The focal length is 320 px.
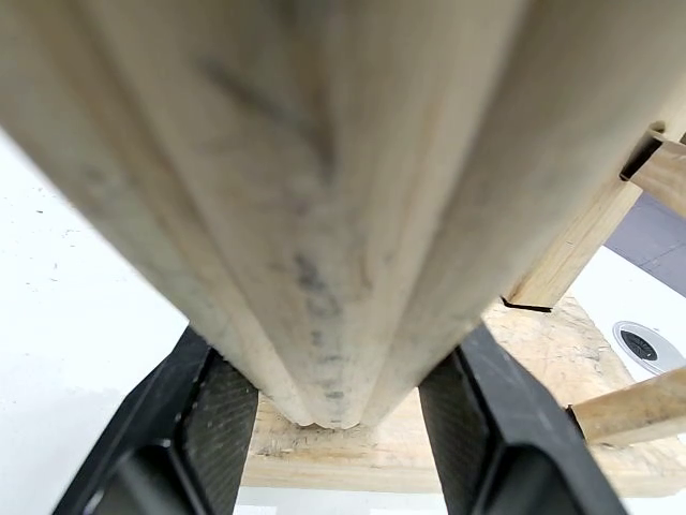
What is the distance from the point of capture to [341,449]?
113 millimetres

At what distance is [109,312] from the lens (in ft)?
0.581

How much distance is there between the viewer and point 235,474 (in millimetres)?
70

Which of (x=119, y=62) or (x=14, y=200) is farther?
(x=14, y=200)

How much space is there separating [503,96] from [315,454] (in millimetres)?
113

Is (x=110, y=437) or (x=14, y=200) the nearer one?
(x=110, y=437)

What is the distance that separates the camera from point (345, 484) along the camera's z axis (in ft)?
0.386

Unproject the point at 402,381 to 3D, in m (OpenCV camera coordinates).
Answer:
(0.014, 0.024, 0.074)

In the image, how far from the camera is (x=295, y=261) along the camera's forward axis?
4.3 cm

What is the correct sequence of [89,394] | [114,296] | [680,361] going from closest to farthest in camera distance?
[89,394] → [114,296] → [680,361]

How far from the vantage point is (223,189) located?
0.036 metres

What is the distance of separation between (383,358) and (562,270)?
0.656 feet

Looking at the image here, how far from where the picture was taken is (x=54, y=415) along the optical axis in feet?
0.449

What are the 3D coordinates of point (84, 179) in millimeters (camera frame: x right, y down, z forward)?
(-28, -11, 36)

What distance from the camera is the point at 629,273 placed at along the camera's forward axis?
1.016 feet

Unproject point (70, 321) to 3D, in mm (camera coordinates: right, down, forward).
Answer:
(-140, 23, 169)

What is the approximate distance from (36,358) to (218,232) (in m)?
0.175

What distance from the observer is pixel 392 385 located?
2.96 inches

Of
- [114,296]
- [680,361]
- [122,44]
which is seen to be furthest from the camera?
[680,361]

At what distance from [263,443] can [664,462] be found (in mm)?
175

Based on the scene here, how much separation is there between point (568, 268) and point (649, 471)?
117mm

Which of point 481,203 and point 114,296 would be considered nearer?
point 481,203
